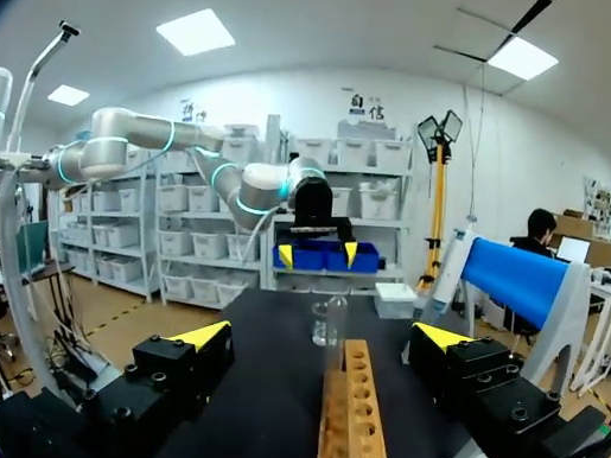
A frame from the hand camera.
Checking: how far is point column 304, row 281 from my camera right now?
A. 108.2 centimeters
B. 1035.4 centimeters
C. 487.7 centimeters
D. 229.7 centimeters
D.
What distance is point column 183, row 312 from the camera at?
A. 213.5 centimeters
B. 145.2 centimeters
A.
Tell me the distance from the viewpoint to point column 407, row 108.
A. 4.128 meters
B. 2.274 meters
B.
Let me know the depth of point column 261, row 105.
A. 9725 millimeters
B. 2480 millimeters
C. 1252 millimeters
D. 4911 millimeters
B.
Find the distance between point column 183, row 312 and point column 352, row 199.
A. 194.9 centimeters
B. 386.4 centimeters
A.
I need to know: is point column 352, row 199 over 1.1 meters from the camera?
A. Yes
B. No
A.
